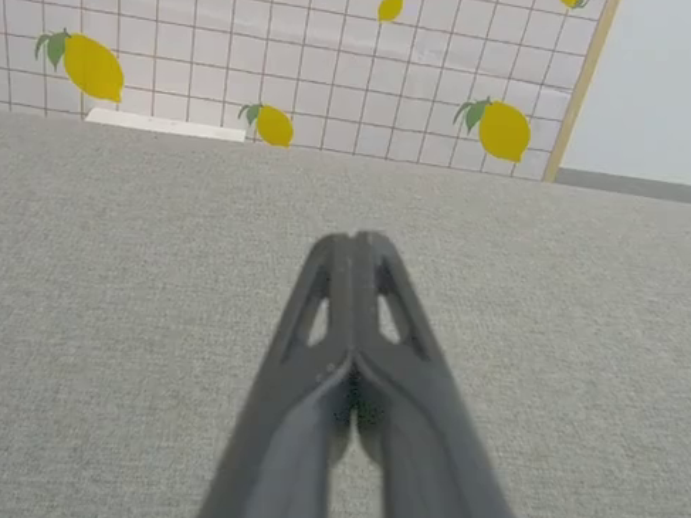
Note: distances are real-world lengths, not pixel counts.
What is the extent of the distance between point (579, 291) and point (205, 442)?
0.221m

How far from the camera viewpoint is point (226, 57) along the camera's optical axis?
36.29 inches

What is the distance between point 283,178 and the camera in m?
0.433

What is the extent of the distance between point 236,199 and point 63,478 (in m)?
0.197

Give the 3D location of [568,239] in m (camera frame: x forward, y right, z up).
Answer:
(0.430, 0.137, 0.013)

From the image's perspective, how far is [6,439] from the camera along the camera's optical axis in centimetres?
24.1

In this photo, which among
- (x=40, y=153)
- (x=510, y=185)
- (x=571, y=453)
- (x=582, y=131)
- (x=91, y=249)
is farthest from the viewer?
(x=582, y=131)

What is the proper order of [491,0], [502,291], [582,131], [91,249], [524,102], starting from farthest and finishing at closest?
[582,131], [524,102], [491,0], [502,291], [91,249]

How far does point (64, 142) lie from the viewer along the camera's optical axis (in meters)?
0.425

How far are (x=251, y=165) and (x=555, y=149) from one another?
27.56 inches

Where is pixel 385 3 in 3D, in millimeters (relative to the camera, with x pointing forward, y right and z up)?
(891, 52, 339)

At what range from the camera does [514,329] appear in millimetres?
338

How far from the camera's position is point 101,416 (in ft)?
0.837

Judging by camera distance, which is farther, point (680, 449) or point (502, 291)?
point (502, 291)

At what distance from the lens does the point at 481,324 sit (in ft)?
1.104

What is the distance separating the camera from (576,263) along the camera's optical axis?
0.405 meters

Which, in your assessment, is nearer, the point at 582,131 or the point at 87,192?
the point at 87,192

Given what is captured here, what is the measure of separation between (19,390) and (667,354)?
0.292 metres

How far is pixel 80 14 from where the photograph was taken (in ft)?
2.883

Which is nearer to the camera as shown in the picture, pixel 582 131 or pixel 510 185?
pixel 510 185

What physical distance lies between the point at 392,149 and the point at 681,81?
520 mm

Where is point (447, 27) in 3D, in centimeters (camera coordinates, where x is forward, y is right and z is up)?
(91.3, 13.7, 31.3)

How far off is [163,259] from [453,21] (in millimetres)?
697
